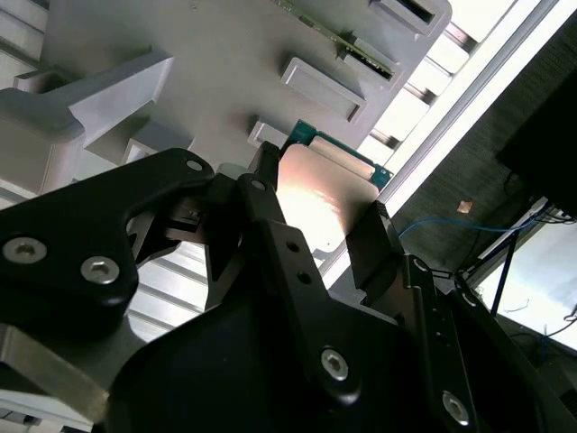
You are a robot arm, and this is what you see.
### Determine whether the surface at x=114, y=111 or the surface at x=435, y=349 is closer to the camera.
surface at x=435, y=349

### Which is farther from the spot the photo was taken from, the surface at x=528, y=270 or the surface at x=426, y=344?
surface at x=528, y=270

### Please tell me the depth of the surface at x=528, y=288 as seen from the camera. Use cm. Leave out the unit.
128.2

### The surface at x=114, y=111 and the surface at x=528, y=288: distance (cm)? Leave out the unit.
149.8

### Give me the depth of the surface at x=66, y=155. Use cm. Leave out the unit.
12.3

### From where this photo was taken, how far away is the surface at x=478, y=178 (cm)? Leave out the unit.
120.0

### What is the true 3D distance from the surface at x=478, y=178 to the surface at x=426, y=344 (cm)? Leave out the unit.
128.4

